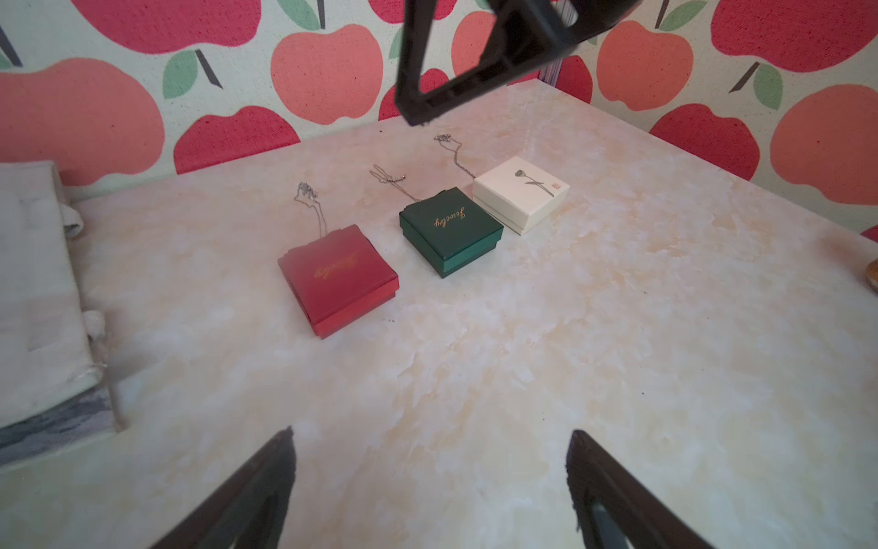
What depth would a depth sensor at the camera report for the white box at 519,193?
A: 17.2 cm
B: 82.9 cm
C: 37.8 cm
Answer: C
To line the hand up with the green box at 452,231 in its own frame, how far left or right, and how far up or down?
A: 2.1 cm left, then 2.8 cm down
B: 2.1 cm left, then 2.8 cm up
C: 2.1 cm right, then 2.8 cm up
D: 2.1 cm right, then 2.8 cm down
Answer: D
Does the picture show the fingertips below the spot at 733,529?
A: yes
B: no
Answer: B
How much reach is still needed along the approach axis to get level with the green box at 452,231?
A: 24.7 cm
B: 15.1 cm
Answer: A
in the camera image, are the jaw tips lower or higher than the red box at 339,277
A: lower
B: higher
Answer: A
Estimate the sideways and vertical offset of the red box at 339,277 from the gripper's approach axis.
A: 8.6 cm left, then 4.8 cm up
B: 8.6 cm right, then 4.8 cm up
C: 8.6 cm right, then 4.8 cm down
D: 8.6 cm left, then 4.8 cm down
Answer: D
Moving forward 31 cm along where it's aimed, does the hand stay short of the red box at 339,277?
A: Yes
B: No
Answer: B
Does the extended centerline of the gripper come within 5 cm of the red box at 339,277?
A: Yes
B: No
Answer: B
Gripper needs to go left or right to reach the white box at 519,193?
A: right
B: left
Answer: A
